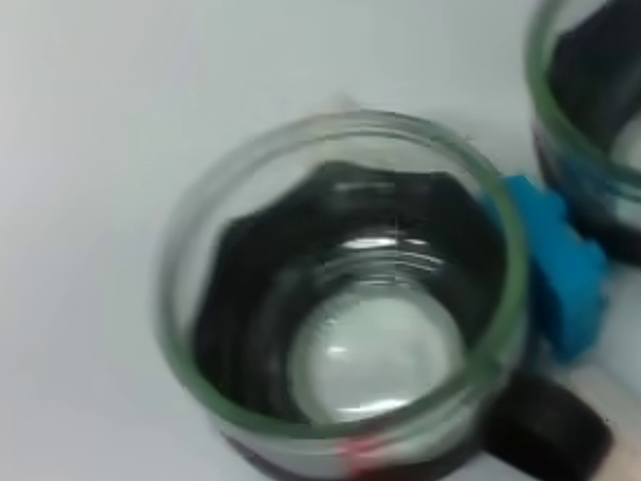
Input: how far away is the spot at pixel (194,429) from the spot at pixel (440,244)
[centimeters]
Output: 7.1 cm
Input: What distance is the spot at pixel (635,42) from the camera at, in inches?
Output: 12.1 in
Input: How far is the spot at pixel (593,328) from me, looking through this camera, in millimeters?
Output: 280 mm
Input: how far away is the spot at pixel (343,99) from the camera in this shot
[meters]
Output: 0.342 m
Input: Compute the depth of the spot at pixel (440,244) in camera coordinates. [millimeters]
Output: 295 mm
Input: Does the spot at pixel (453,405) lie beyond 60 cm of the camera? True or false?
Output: False
